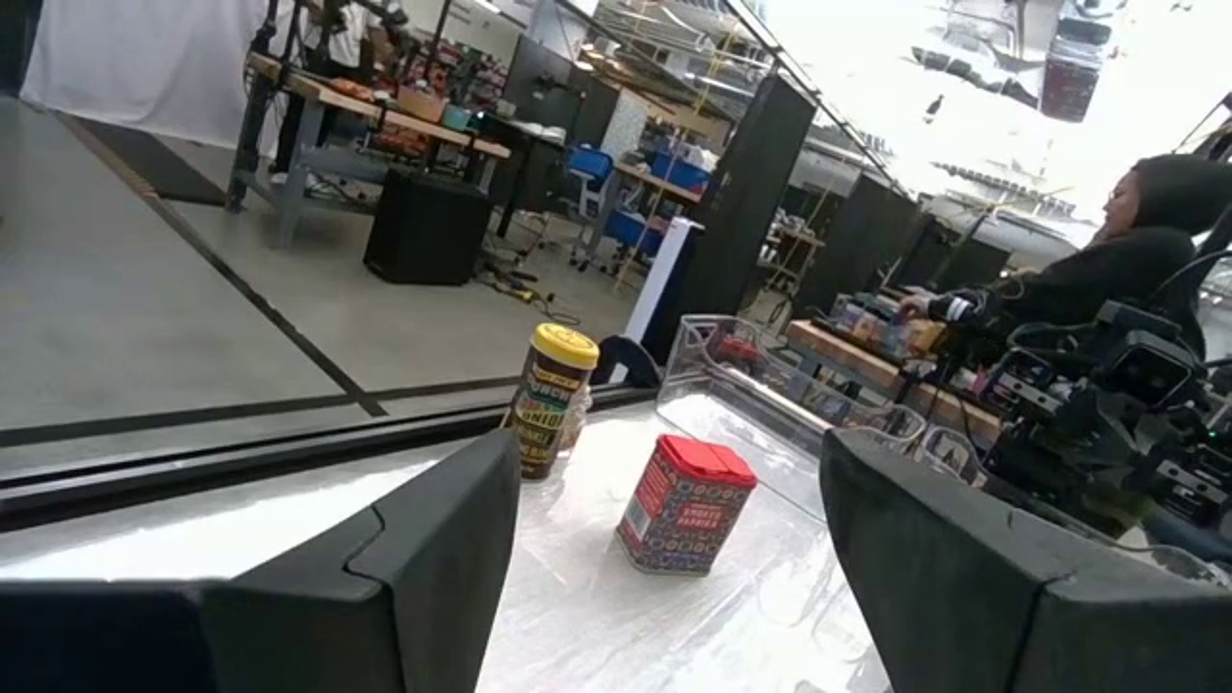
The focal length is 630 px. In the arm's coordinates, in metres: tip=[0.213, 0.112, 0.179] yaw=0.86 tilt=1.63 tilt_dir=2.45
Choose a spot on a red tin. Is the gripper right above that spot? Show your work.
Red tin: pixel (684, 505)
Where the gripper would land: below the image
Offset right in the image ~ 0.085 m
Offset up in the image ~ 0.257 m
Image right, in the arm's axes = (cos(yaw), sin(yaw)) = (cos(0.86), sin(0.86)) = (0.652, 0.758)
Image up, in the arm's axes = (-sin(yaw), cos(yaw)) = (-0.758, 0.652)
Move = offset right * image right + offset up * image up = 0.085 * (0.652, 0.758) + 0.257 * (-0.758, 0.652) = (-0.139, 0.232) m
Goal = tip + move = (0.213, 0.112) + (-0.139, 0.232) = (0.074, 0.344) m
Length of the move = sqrt((-0.139)**2 + 0.232**2) = 0.270 m
Lined up (within 0.02 m)? 0.270 >= 0.02, so no
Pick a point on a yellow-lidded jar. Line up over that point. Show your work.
Yellow-lidded jar: pixel (555, 401)
Where the gripper would land: below the image
Offset right in the image ~ -0.014 m
Offset up in the image ~ 0.310 m
Image right, in the arm's axes = (cos(yaw), sin(yaw)) = (cos(0.86), sin(0.86)) = (0.652, 0.758)
Image up, in the arm's axes = (-sin(yaw), cos(yaw)) = (-0.758, 0.652)
Move = offset right * image right + offset up * image up = -0.014 * (0.652, 0.758) + 0.310 * (-0.758, 0.652) = (-0.244, 0.192) m
Goal = tip + move = (0.213, 0.112) + (-0.244, 0.192) = (-0.031, 0.304) m
Length of the move = sqrt((-0.244)**2 + 0.192**2) = 0.310 m
Lined up to begin with (within 0.02 m)? 0.310 >= 0.02, so no
